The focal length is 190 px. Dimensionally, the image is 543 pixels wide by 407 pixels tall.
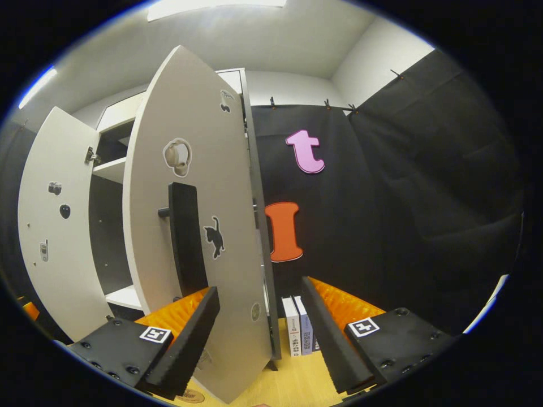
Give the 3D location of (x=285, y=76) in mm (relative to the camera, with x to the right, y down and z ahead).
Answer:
(209, -1645, 1570)

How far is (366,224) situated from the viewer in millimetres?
900

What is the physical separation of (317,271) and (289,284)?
16.4cm

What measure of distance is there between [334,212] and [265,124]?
2.204 feet

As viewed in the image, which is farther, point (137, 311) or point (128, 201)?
point (137, 311)

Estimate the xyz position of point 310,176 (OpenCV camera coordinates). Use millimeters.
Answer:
(204, -159, 912)

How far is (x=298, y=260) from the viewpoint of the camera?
83.9 centimetres

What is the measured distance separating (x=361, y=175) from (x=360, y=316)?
102.3 centimetres

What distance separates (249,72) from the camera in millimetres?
1501

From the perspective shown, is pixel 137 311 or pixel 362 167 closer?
pixel 137 311

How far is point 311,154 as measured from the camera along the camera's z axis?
933 mm

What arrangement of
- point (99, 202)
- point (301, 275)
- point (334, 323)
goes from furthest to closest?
point (301, 275)
point (99, 202)
point (334, 323)

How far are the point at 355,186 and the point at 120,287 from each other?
122.4 centimetres

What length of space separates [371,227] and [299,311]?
0.671m

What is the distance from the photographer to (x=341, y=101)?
5.250 ft

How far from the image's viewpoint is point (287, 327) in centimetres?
47.0

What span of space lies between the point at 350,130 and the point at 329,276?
3.255ft

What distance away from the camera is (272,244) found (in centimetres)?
83.3

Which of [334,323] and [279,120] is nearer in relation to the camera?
[334,323]

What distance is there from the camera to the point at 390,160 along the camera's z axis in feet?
2.707

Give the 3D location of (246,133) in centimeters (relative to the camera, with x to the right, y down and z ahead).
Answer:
(-5.4, -18.3, 37.8)

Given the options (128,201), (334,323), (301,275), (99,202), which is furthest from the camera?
(301,275)

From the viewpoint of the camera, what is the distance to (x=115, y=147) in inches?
17.66
